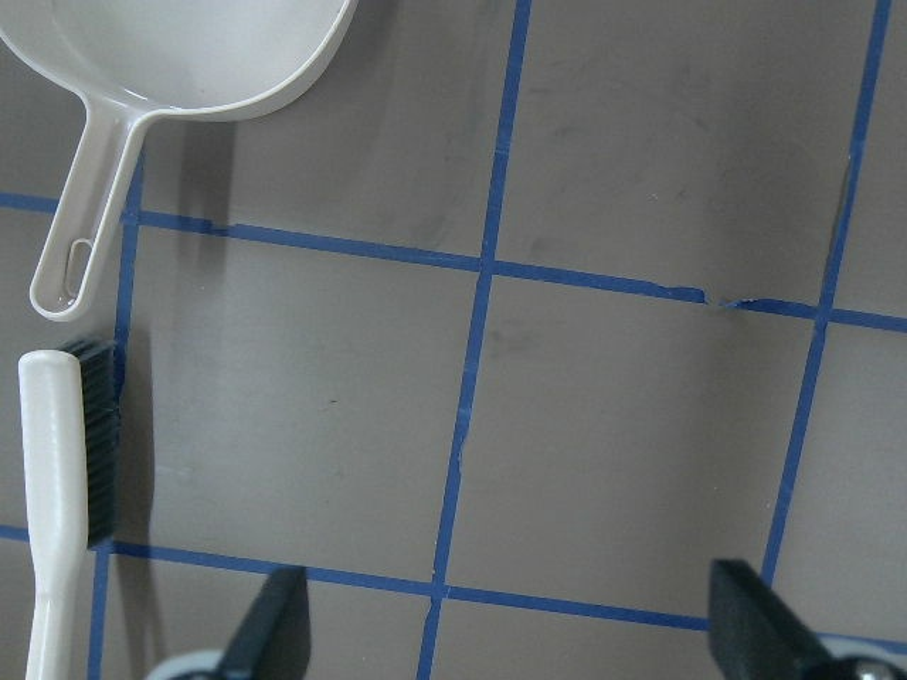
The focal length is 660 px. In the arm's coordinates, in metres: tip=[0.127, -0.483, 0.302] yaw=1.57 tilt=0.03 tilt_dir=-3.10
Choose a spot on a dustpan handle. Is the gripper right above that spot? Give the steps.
Dustpan handle: at (67, 276)
Spot straight below the gripper: (476, 396)
Gap right in the picture ≈ -0.259 m
Gap up in the picture ≈ 0.086 m
Picture right, in the arm's axes = (cos(yaw), sin(yaw)) = (cos(1.57), sin(1.57)) = (0.001, 1.000)
Picture up, in the arm's axes = (-sin(yaw), cos(yaw)) = (-1.000, 0.001)
Move = gap right · picture right + gap up · picture up = -0.259 · (0.001, 1.000) + 0.086 · (-1.000, 0.001) = (-0.086, -0.259) m
Target = tip + move = (0.127, -0.483) + (-0.086, -0.259) = (0.041, -0.742) m
Length of the move = √((-0.086)² + (-0.259)²) = 0.273 m
Lined up (within 0.02 m)? 0.273 ≥ 0.02, so no
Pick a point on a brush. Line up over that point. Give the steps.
Brush: at (67, 395)
Spot straight below the gripper: (476, 396)
Gap right in the picture ≈ -0.255 m
Gap up in the picture ≈ 0.012 m
Picture right, in the arm's axes = (cos(yaw), sin(yaw)) = (cos(1.57), sin(1.57)) = (0.001, 1.000)
Picture up, in the arm's axes = (-sin(yaw), cos(yaw)) = (-1.000, 0.001)
Move = gap right · picture right + gap up · picture up = -0.255 · (0.001, 1.000) + 0.012 · (-1.000, 0.001) = (-0.012, -0.255) m
Target = tip + move = (0.127, -0.483) + (-0.012, -0.255) = (0.115, -0.738) m
Length of the move = √((-0.012)² + (-0.255)²) = 0.255 m
Lined up before the move (within 0.02 m)? 0.255 ≥ 0.02, so no
